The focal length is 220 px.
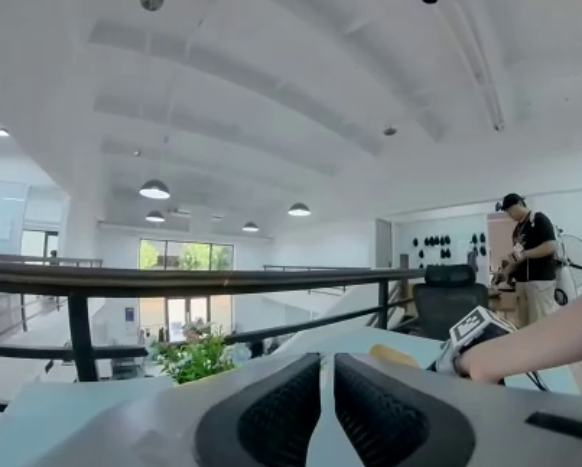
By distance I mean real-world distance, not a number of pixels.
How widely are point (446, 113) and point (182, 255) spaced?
7.539 m

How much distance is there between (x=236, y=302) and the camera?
311.78 inches

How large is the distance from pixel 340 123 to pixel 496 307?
3.861 metres

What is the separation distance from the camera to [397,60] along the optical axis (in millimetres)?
2218

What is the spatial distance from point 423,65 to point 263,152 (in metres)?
3.451

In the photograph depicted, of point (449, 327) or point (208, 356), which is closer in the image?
point (208, 356)

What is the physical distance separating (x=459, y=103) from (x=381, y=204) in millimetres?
2632

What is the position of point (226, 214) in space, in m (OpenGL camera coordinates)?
(-2.032, 0.592, -6.841)

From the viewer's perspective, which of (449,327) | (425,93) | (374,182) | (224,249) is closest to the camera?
(449,327)

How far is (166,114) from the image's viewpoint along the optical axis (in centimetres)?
361.1

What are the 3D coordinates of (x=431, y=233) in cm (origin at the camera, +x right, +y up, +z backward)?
(370.9, 4.1, -509.8)

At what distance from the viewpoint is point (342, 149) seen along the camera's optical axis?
4693 mm

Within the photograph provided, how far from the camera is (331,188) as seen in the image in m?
5.851

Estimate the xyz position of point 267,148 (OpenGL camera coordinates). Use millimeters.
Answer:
(-530, 1861, -4693)

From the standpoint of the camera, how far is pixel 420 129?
3.527m

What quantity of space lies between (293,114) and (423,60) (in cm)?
229.4

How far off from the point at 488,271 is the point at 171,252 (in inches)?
345.57

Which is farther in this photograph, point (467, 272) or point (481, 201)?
point (481, 201)

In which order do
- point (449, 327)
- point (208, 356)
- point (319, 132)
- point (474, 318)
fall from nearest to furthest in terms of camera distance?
point (474, 318)
point (208, 356)
point (449, 327)
point (319, 132)

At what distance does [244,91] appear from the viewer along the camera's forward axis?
10.611ft

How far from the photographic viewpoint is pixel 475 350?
0.637 feet

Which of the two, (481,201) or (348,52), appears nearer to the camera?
(348,52)

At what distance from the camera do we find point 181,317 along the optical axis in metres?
6.892
